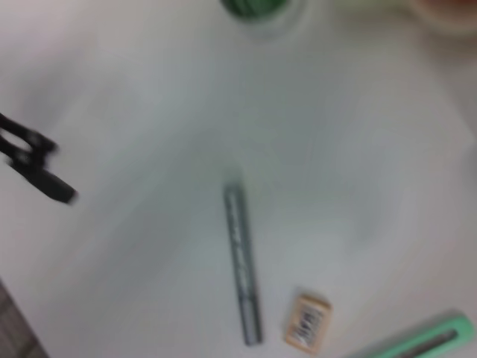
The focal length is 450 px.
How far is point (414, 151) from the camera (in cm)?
30.0
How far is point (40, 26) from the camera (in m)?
0.44
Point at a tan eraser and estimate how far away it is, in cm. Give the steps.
Location: (310, 318)
Endpoints: (291, 317), (325, 331)
Apparent size = √((325 - 291)² + (331 - 317)²) = 37 px
Actual size ≈ 2.4 cm
Distance = focal length · actual size / apparent size = 450 · 2.4 / 37 = 29.2 cm
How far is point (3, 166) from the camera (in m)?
0.42
